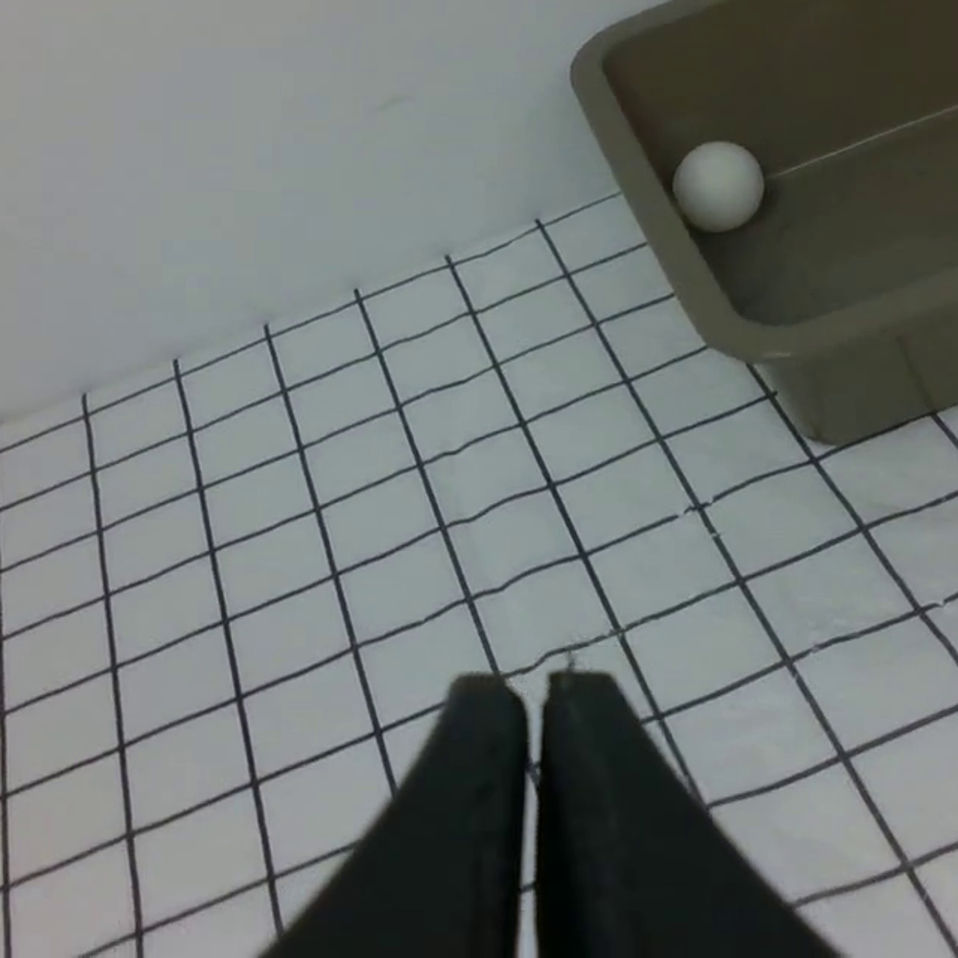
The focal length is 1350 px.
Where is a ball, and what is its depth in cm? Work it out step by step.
Location: (719, 174)
Edge pixels: (719, 142), (719, 232)
Size in the image = 232 - 142 = 90 px
Physical size ≈ 3.9 cm
Distance from the camera = focal length * physical size / size in the image = 1350 * 3.9 / 90 = 58.5 cm
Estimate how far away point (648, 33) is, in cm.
57.9
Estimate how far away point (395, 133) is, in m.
0.615
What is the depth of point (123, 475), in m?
0.623
